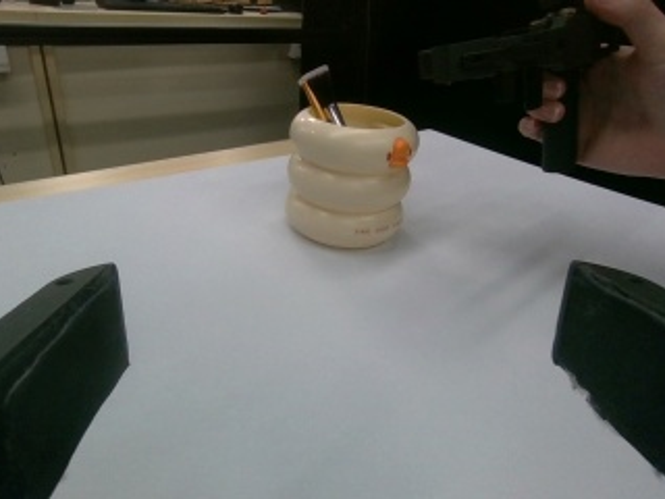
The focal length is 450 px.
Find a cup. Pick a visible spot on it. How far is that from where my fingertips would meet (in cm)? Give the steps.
Where the fingertips would meet: pixel (334, 275), depth ≈ 11.2 cm
Cup: pixel (350, 161), depth ≈ 32.5 cm
Forward = object depth − fingertip depth = 32.5 − 11.2 = 21.3 cm
Right of the fingertips ≈ 3.2 cm
Down from the fingertips ≈ -7.0 cm
Distance = √(forward² + right² + down²) = √(21.3² + 3.2² + (-7.0)²) = 22.6 cm
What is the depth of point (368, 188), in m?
0.334
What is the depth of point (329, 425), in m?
0.219
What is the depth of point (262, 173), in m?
0.497
